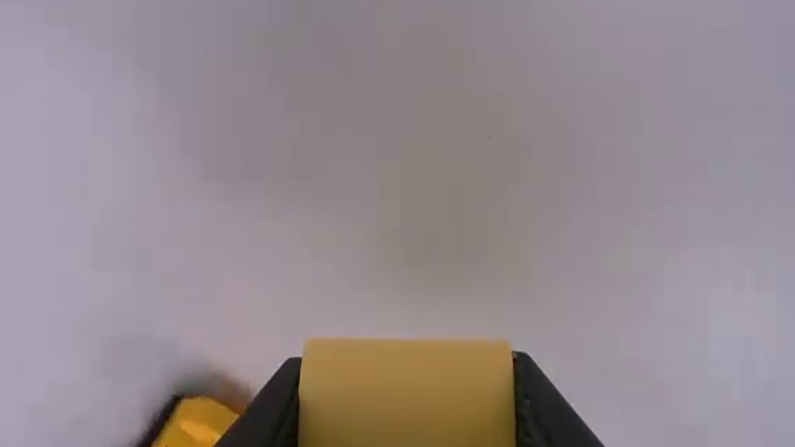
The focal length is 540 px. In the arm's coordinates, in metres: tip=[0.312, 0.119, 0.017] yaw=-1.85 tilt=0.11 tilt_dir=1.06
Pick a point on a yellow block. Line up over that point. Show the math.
Yellow block: pixel (408, 422)
Spot straight below the gripper: (405, 386)
Gap right in the picture: about 0.003 m
Gap up in the picture: about 0.008 m (measured in the arm's xy plane; from this camera angle, the point appears below the landing spot)
Picture right, in the arm's axes = (cos(yaw), sin(yaw)) = (cos(-1.85), sin(-1.85)) = (-0.276, -0.961)
Picture up, in the arm's axes = (-sin(yaw), cos(yaw)) = (0.961, -0.276)
Move = gap right * picture right + gap up * picture up = 0.003 * (-0.276, -0.961) + 0.008 * (0.961, -0.276) = (0.007, -0.005) m
Goal = tip + move = (0.312, 0.119) + (0.007, -0.005) = (0.319, 0.114) m
Distance to move = sqrt(0.007^2 + (-0.005)^2) = 0.009 m
Already lined up (within 0.02 m)? 0.009 < 0.02, so yes
